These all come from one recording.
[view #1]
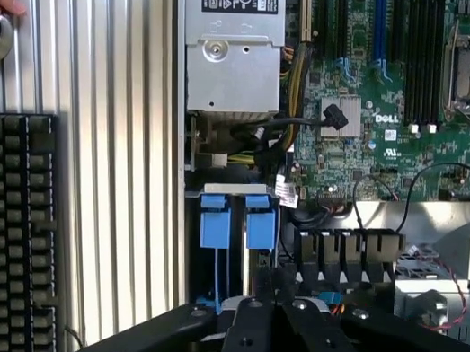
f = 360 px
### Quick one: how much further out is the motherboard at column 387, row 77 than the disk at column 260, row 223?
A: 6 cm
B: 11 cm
B

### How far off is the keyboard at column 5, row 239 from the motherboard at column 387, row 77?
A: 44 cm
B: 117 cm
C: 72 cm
A

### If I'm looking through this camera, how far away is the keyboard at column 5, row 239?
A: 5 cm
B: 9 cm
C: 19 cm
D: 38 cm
D

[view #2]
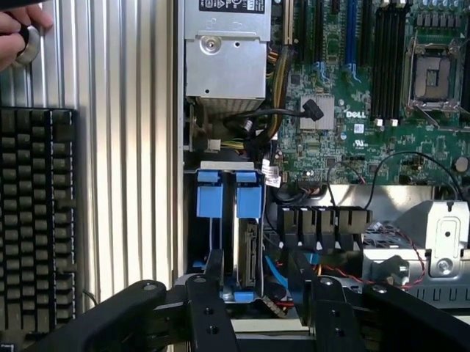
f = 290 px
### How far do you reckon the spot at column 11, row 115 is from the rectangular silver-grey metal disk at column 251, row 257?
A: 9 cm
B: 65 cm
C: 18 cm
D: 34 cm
D

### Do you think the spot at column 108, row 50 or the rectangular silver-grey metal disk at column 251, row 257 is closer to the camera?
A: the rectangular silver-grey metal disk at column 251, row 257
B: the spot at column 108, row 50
A

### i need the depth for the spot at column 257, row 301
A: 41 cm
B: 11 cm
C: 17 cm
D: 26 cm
D

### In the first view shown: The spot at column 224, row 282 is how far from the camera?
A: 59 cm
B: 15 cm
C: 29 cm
C

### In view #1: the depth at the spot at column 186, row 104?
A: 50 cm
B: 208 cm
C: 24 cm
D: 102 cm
C

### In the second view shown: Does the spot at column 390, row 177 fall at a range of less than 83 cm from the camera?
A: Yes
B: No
A

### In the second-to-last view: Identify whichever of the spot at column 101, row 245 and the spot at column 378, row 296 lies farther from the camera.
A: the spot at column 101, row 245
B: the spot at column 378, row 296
A

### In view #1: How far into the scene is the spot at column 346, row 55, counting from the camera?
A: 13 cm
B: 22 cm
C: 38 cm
C

